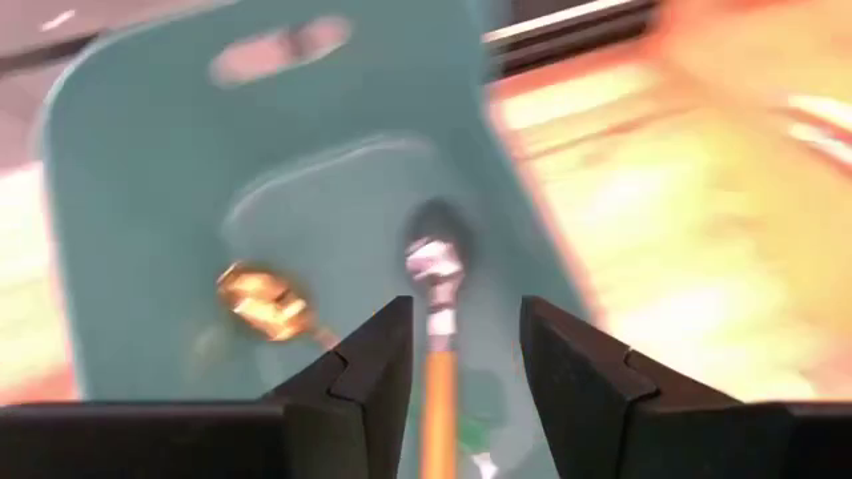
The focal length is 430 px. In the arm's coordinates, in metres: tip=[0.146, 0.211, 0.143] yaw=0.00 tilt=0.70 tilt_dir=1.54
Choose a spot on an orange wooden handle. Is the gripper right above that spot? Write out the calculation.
Orange wooden handle: pixel (439, 401)
Going straight down, the gripper lands at: (441, 362)
Gap right in the picture ≈ -0.001 m
Gap up in the picture ≈ -0.020 m
Picture right, in the arm's axes = (cos(yaw), sin(yaw)) = (cos(0.00), sin(0.00)) = (1.000, 0.000)
Picture up, in the arm's axes = (-sin(yaw), cos(yaw)) = (0.000, 1.000)
Move = gap right · picture right + gap up · picture up = -0.001 · (1.000, 0.000) + (-0.020) · (0.000, 1.000) = (-0.001, -0.020) m
New position = tip + move = (0.146, 0.211) + (-0.001, -0.020) = (0.145, 0.191) m
Distance to move = √((-0.001)² + (-0.020)²) = 0.02002 m
Lined up (within 0.02 m)? 0.02002 ≥ 0.02, so no
